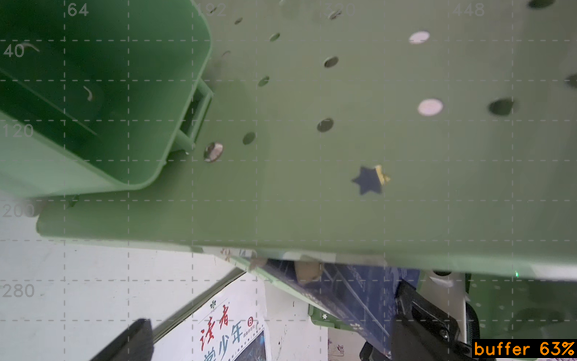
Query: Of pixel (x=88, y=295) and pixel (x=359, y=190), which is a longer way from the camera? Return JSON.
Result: {"value": "pixel (x=88, y=295)"}
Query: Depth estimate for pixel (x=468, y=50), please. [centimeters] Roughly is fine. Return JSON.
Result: {"value_cm": 8}
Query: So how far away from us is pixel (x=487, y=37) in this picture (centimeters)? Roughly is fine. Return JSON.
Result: {"value_cm": 8}
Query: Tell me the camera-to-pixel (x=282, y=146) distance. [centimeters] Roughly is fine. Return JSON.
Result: {"value_cm": 9}
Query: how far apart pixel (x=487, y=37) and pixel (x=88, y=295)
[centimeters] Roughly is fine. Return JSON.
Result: {"value_cm": 23}
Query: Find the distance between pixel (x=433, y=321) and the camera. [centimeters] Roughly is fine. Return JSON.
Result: {"value_cm": 22}
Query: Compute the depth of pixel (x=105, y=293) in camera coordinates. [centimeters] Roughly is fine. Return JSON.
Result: {"value_cm": 16}
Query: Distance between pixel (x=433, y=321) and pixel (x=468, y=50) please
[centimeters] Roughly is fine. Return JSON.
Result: {"value_cm": 22}
